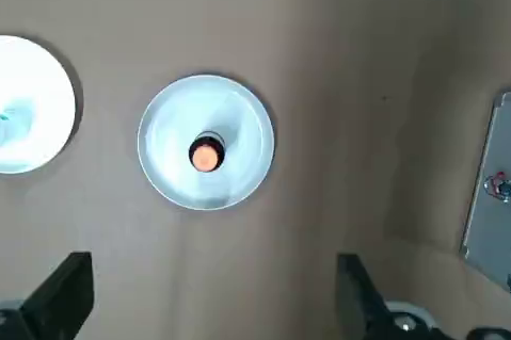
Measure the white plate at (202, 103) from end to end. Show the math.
True size ≈ 18.5 cm
Edges: (138, 142), (274, 142)
Size in the image = 274 - 138 = 136 px
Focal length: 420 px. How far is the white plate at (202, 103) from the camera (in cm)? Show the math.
Depth = focal length × true size / size in the image = 420 × 18.5 / 136 = 57.1 cm
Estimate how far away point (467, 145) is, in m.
0.588
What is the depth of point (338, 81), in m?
0.575
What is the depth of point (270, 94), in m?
0.575
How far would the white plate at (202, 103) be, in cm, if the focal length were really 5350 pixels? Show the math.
Depth = focal length × true size / size in the image = 5350 × 18.5 / 136 = 727.8 cm
